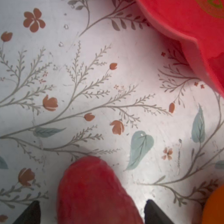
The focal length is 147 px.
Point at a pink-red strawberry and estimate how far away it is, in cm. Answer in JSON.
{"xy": [100, 220], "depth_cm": 7.6}
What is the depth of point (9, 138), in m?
0.106
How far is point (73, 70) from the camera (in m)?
0.115
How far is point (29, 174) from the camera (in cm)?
10.7
